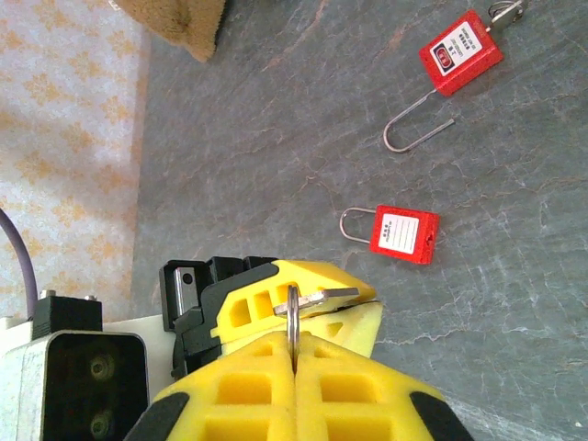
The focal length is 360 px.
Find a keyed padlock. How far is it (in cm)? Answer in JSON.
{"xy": [402, 233], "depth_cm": 27.3}
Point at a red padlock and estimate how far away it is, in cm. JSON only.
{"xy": [464, 50], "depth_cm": 25.2}
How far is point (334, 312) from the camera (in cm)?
13.1
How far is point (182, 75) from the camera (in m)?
0.60
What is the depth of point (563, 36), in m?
0.23
